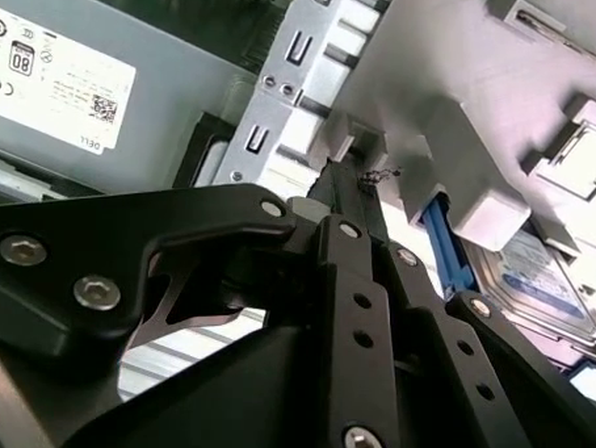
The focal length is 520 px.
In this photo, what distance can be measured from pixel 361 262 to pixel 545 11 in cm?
28.5

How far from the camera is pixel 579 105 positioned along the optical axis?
0.338m

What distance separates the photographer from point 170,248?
0.299 feet

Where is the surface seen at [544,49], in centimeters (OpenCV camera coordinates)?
(15.8, -11.2, 32.9)

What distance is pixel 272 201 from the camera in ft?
0.386

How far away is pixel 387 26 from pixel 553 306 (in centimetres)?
19.7

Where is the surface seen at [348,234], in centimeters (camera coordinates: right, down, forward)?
(1.2, 0.2, 12.0)

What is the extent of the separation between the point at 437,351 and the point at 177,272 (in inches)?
1.95

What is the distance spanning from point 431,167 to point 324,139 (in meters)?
0.077

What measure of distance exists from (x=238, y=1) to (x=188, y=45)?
108mm

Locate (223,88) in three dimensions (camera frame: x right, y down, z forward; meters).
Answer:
(-0.029, -0.052, 0.201)

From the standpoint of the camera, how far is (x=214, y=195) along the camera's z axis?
0.109 m

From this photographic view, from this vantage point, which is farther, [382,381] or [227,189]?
[227,189]

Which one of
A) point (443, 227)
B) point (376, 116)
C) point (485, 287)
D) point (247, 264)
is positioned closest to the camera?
point (247, 264)

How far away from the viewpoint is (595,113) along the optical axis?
340mm

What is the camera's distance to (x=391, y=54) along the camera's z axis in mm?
339

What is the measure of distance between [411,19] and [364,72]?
0.145ft

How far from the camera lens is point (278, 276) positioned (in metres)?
0.111

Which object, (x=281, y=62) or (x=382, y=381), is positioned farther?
(x=281, y=62)

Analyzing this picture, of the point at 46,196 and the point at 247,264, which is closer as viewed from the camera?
the point at 247,264

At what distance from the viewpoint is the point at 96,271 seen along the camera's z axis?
0.252ft

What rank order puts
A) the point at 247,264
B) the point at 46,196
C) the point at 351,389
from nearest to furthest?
the point at 351,389
the point at 247,264
the point at 46,196

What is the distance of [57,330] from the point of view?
0.067 meters
